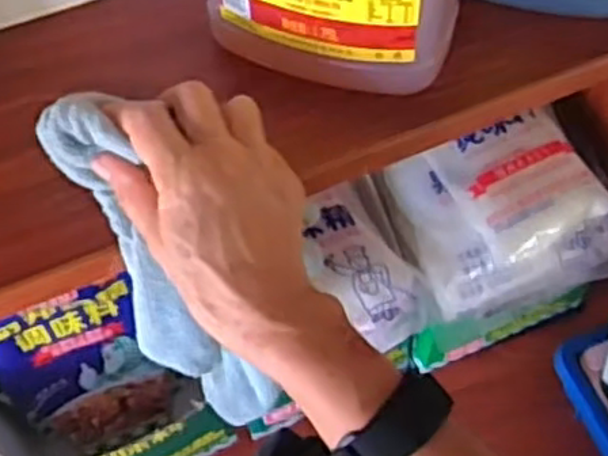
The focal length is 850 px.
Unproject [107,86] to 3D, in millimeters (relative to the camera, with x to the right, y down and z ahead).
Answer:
(-110, -79, 499)

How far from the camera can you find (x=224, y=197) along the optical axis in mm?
400

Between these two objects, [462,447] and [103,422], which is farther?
[103,422]

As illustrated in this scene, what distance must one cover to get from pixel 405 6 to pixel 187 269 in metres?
0.168

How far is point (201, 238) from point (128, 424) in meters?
0.289

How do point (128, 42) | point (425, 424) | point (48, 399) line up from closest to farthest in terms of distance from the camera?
point (425, 424)
point (128, 42)
point (48, 399)

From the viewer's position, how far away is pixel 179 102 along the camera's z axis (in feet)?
1.413

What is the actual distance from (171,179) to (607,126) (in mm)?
362

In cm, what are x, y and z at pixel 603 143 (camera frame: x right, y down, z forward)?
(22.2, -6.2, 62.3)

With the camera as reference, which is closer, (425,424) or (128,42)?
(425,424)

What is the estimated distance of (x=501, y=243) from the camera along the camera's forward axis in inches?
22.76

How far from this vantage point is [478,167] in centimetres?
59.7

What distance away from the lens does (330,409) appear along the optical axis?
1.269 ft

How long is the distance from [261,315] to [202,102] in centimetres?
11.3

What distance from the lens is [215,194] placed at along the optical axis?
1.310 ft

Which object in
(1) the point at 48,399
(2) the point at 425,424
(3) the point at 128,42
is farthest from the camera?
(1) the point at 48,399

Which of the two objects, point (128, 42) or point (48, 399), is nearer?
point (128, 42)

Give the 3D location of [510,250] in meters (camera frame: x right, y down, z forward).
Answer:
(0.142, 0.016, 0.577)

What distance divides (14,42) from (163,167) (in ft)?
0.558

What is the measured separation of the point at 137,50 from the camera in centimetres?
51.2

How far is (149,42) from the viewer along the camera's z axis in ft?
1.690

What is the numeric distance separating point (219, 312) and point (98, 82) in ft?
0.582

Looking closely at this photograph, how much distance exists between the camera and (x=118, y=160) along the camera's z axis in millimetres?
430
